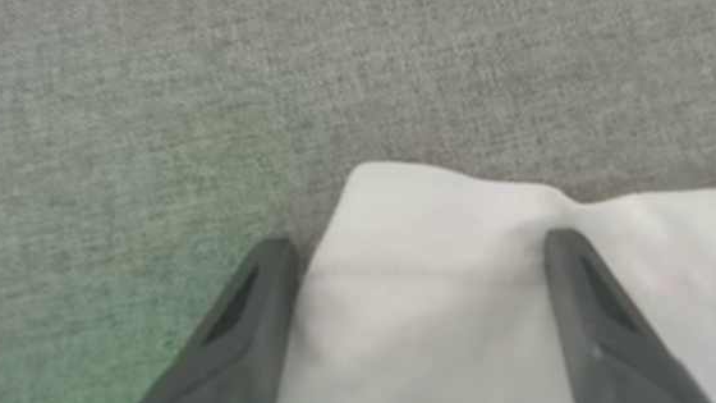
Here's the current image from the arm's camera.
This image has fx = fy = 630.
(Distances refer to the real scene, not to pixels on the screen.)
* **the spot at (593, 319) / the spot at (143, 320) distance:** 7.1 cm.
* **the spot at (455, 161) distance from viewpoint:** 10.6 cm.
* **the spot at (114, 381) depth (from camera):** 10.8 cm.
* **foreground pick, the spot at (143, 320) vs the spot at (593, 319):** The spot at (593, 319).
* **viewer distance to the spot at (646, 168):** 10.2 cm.
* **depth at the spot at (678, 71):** 10.3 cm.
